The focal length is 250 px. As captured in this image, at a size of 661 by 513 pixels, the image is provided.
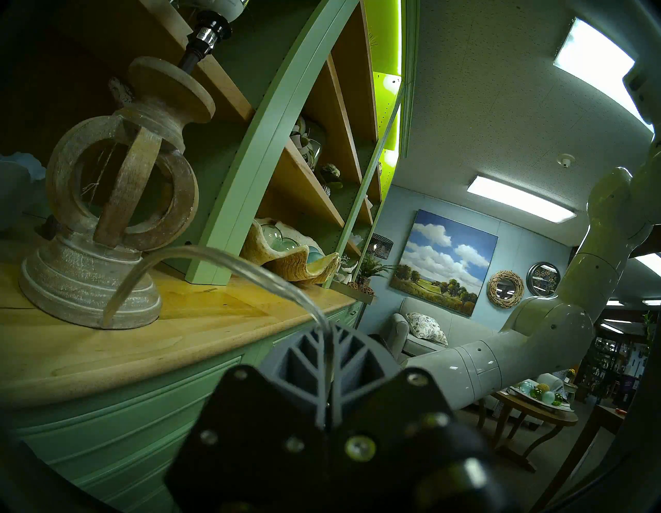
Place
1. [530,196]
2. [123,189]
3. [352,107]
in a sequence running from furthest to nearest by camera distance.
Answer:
[530,196]
[352,107]
[123,189]

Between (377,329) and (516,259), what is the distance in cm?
236.1

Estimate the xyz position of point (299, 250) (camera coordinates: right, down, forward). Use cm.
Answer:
(-8.9, -2.2, 73.5)

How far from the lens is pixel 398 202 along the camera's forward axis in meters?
3.87

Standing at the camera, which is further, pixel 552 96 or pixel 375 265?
pixel 375 265

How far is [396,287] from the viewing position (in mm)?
3729

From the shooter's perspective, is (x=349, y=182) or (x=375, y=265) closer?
(x=349, y=182)

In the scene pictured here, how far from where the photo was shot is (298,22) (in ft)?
1.43

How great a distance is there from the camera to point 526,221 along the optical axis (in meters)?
3.37

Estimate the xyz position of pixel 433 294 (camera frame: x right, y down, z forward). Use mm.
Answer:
(1540, 545, 3664)

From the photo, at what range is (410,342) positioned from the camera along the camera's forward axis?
2.61m

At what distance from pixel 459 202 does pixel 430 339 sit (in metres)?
2.21

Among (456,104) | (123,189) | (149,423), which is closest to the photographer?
(123,189)

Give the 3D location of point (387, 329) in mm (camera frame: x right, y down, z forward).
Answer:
(784, 975, 3355)

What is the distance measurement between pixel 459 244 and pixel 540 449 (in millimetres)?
2774

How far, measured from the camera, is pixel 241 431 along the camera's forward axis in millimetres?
57

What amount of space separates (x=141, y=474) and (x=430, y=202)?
417.1 cm

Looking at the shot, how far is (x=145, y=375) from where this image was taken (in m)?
0.16

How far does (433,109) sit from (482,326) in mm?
2940

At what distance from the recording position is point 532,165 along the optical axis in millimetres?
2279

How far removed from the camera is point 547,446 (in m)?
1.88

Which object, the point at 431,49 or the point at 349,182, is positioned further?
the point at 431,49

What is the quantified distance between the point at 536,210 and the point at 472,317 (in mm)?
1724
